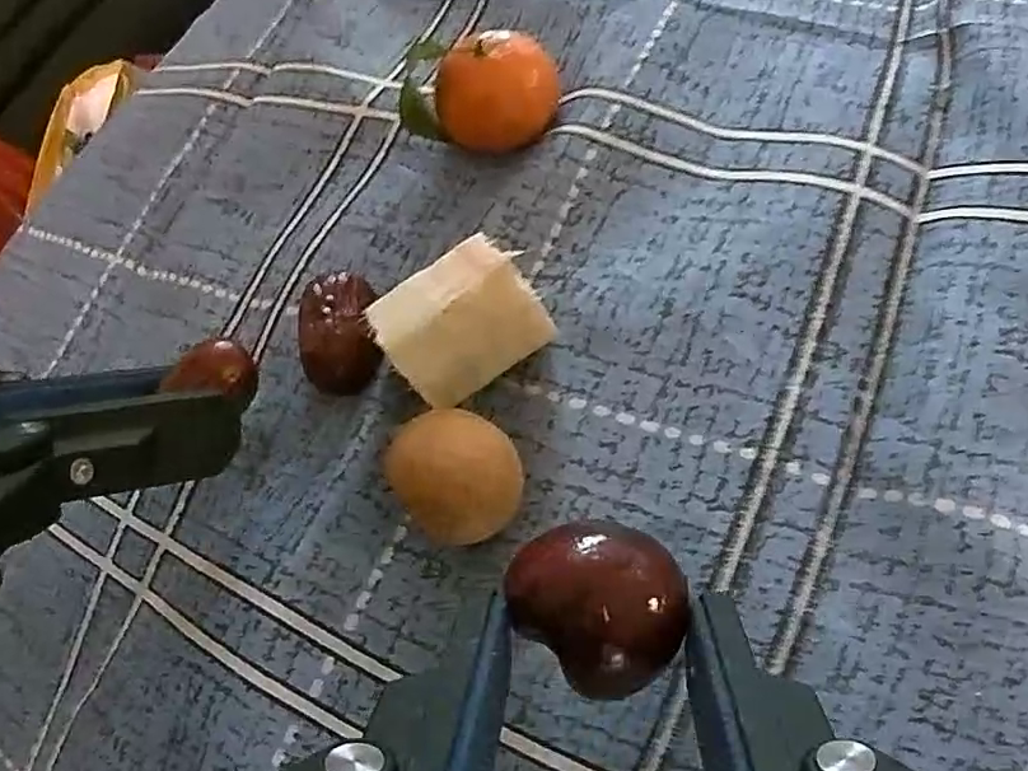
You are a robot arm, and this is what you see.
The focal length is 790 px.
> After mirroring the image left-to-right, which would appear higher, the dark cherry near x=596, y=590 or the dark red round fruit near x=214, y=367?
the dark red round fruit
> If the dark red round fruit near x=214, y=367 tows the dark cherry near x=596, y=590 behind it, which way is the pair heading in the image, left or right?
left
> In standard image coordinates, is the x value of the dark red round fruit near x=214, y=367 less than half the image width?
yes
